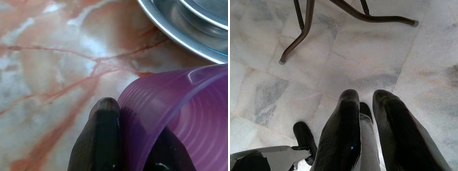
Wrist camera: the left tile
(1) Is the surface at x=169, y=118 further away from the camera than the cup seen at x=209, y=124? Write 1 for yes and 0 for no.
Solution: 0
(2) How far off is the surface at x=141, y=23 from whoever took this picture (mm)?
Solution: roughly 181 millimeters
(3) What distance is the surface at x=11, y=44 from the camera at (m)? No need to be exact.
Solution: roughly 0.18 meters
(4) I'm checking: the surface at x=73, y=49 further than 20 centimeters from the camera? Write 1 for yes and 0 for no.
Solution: 0
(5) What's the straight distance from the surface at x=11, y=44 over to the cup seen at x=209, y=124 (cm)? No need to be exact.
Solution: roughly 18 centimeters
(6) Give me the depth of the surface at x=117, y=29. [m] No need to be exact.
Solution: roughly 0.18 meters
